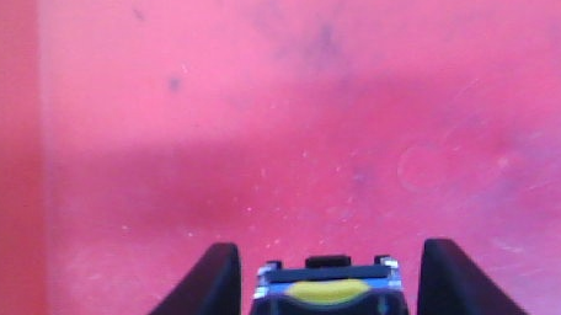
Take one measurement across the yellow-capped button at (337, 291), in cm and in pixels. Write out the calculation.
Physical size ~ 1.4 cm
Edge pixels: (287, 294), (369, 290)
Size in the image = sqrt((369 - 287)**2 + (294 - 290)**2) = 82 px
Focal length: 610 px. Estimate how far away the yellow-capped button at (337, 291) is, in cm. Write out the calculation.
Depth = focal length * physical size / size in the image = 610 * 1.4 / 82 = 10.4 cm
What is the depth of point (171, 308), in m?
0.09
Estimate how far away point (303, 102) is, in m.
0.20
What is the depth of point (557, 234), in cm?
20.6
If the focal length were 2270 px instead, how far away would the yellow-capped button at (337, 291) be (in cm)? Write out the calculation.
Depth = focal length * physical size / size in the image = 2270 * 1.4 / 82 = 38.8 cm
